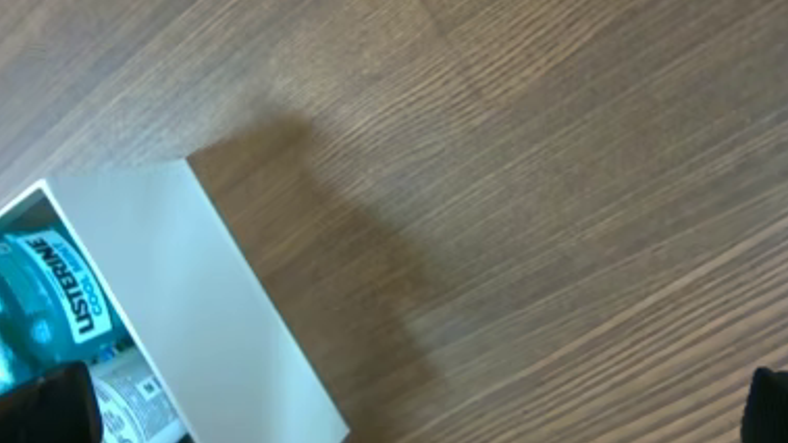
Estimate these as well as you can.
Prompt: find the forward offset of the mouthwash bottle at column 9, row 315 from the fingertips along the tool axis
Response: 14.7 centimeters.

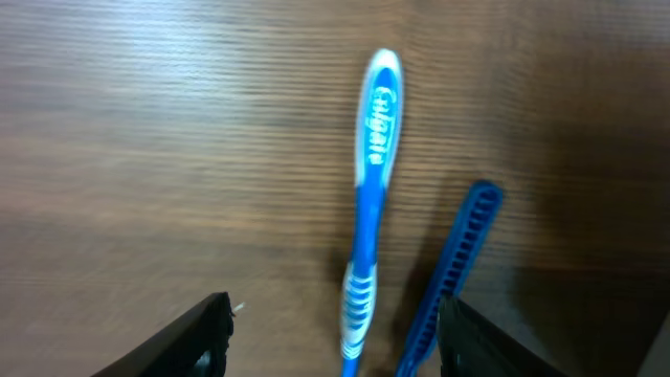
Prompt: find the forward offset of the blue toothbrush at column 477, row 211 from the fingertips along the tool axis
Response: 4.6 centimeters.

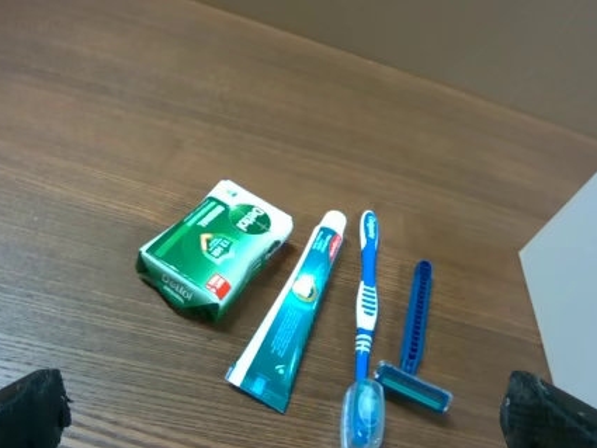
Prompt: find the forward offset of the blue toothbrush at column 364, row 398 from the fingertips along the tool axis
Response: 10.0 centimeters.

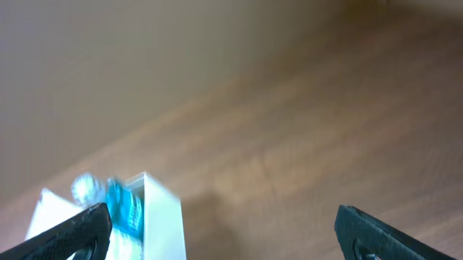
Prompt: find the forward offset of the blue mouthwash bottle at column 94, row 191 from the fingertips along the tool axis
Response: 16.1 centimeters.

